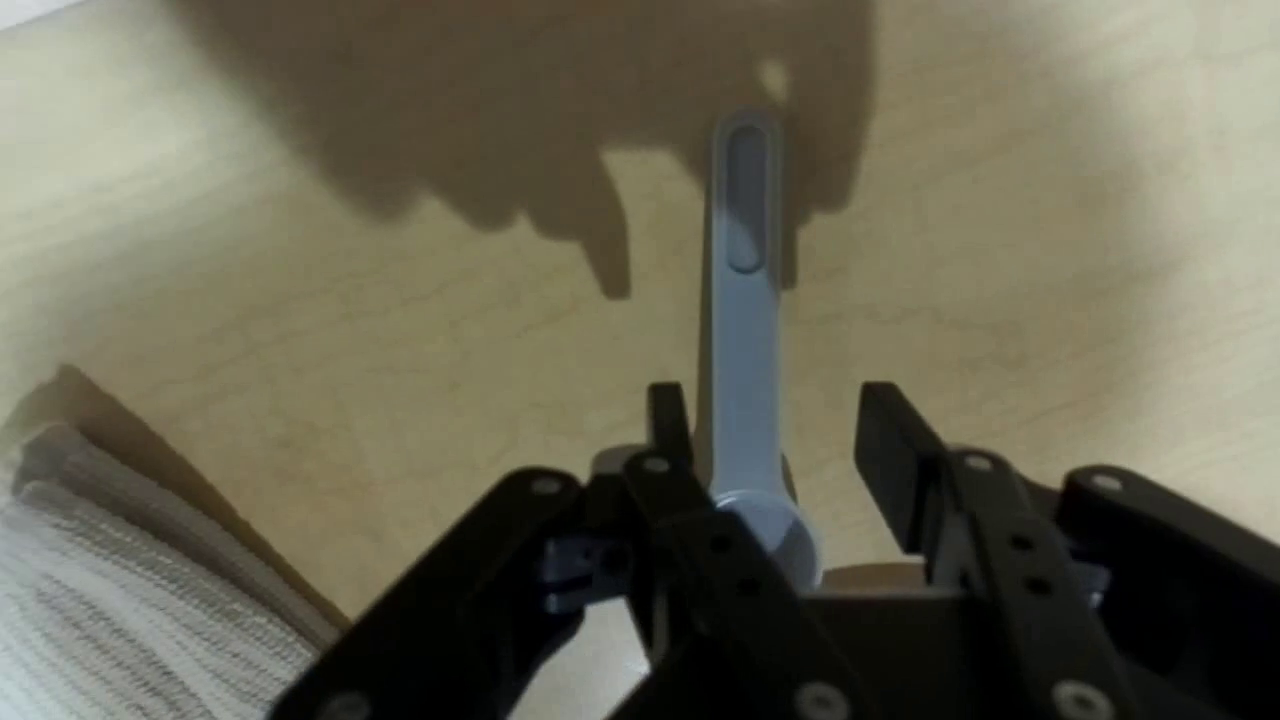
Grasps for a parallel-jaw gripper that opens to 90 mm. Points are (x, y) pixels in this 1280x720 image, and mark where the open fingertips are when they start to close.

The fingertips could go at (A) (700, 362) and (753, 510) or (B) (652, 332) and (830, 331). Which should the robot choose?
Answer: B

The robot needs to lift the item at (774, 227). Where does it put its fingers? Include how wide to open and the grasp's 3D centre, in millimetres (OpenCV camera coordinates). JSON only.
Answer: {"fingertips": [[678, 303], [805, 316]], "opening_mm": 38, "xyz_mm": [29, -15, 217]}

